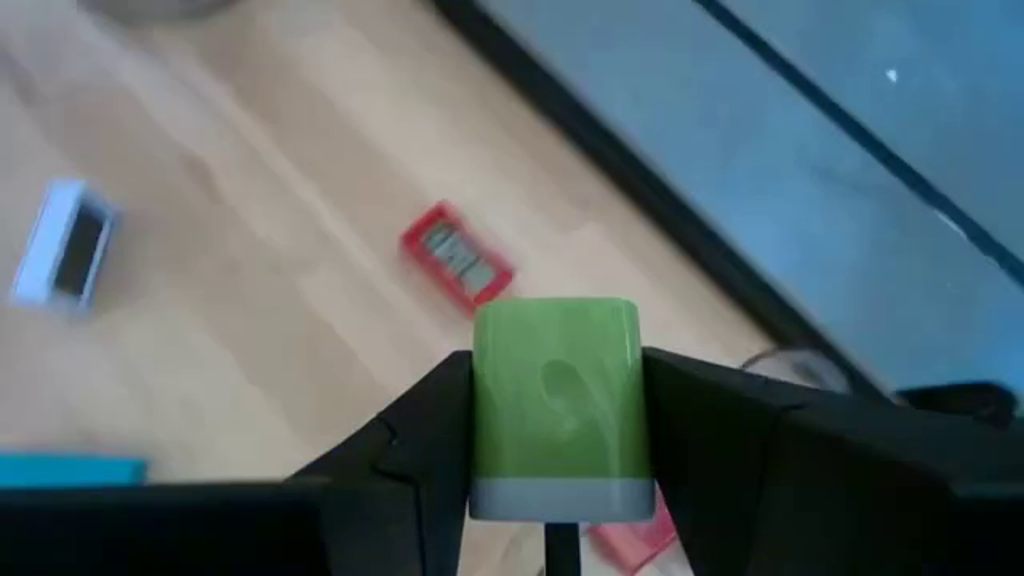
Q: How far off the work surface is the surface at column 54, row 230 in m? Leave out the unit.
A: 0.034
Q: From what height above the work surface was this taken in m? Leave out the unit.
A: 0.295
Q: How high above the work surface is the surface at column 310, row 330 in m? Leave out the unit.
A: 0.000
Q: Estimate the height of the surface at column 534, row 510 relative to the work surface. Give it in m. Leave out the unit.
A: 0.203
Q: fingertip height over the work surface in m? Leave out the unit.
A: 0.188
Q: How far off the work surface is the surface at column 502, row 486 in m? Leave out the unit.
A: 0.202
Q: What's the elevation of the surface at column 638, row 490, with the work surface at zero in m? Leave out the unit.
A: 0.205
